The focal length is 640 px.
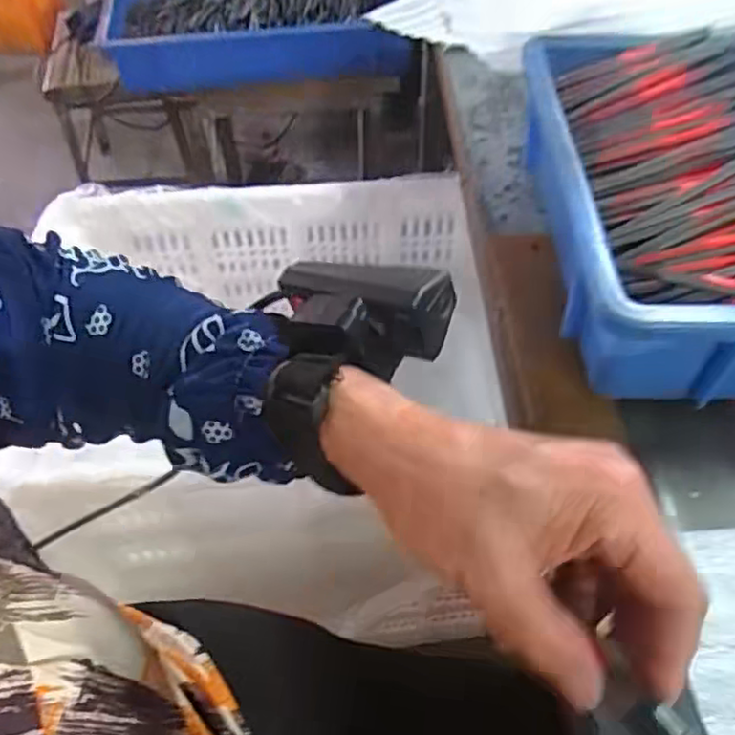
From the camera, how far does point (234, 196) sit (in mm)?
704

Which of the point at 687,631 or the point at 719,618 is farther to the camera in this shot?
the point at 719,618

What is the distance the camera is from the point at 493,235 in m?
0.465

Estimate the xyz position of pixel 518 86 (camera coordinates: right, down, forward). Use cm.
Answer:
(13.4, -24.4, 58.4)

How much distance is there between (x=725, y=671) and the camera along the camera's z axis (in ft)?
0.822

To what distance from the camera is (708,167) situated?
14.00 inches

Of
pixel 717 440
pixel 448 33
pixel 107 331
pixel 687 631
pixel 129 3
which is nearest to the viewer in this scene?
pixel 687 631

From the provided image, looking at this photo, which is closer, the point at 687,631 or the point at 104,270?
the point at 687,631

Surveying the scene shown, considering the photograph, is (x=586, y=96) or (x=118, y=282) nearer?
(x=118, y=282)

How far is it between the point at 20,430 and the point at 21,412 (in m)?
0.027

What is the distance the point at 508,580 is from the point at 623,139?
308 millimetres

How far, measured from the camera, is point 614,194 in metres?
0.374

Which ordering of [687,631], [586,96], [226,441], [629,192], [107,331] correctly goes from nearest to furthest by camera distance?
[687,631], [226,441], [107,331], [629,192], [586,96]

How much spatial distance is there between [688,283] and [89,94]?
4.370 ft

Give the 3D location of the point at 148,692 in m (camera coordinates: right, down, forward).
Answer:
(-0.100, 0.149, 0.285)

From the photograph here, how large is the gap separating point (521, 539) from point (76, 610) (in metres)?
0.182

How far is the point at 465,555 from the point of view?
196 millimetres

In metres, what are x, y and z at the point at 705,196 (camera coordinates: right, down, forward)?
(0.180, -0.090, 0.343)

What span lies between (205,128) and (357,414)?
4.840 feet

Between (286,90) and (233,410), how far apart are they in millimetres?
809

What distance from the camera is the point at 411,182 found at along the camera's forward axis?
0.706 m

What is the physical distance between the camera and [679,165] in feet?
1.199

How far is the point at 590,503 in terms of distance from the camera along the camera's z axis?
18.7cm
